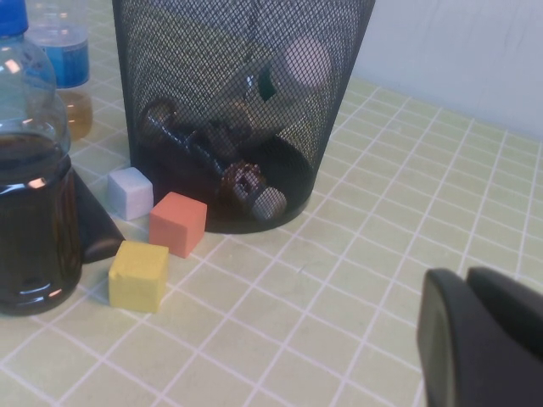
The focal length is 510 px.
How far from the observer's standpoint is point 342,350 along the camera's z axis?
1.279 feet

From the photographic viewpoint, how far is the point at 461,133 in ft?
2.392

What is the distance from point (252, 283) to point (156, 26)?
8.46 inches

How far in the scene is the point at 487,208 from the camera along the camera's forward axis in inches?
22.93

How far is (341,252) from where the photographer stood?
0.481m

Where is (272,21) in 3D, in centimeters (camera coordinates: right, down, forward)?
(0.2, -13.9, 37.3)

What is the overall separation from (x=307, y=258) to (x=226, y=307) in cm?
9.8

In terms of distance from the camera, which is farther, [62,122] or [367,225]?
[367,225]

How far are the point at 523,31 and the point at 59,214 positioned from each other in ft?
2.104

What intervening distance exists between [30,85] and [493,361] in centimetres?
28.6

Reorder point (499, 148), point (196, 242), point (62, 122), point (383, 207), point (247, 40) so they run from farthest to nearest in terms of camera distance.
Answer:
point (499, 148) > point (383, 207) > point (196, 242) > point (247, 40) > point (62, 122)

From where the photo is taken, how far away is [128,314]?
15.18 inches

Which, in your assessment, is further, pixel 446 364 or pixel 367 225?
pixel 367 225

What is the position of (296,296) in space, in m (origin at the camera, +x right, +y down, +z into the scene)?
(0.022, 0.068, 0.426)

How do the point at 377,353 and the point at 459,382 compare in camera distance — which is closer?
the point at 459,382

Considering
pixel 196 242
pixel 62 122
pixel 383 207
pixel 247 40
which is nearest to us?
pixel 62 122

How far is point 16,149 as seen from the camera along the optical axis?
0.963ft

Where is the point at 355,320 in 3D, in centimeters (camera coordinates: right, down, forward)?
(6.9, 8.5, 41.6)

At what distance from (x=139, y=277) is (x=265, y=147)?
154 mm

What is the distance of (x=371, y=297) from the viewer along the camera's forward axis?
440 mm

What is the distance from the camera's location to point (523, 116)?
29.45 inches

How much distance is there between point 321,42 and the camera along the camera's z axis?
0.394m

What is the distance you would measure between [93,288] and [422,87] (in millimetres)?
599
